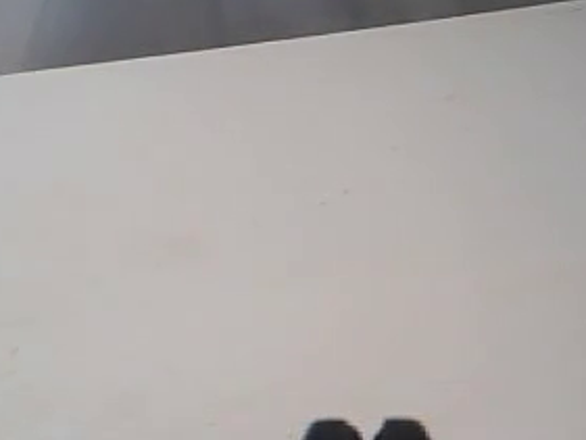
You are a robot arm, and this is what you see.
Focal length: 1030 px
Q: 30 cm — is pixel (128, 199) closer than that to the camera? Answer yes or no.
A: No.
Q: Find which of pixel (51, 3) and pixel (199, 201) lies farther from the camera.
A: Pixel (51, 3).
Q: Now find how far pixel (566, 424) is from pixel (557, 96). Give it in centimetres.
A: 25.1 cm.
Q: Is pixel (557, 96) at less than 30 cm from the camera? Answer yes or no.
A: No.
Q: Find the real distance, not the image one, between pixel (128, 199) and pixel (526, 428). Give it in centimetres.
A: 26.2 cm.
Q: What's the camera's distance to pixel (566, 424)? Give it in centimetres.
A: 35.7 cm.
